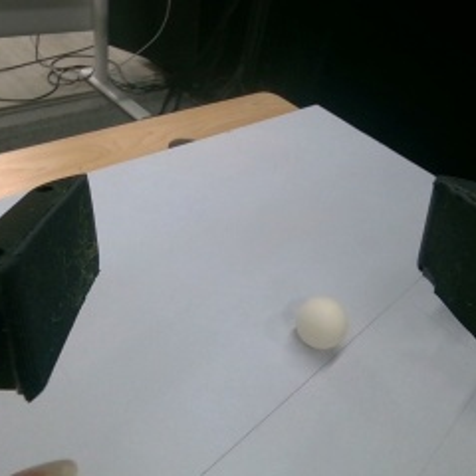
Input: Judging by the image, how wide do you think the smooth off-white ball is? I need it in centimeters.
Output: 3.9 cm
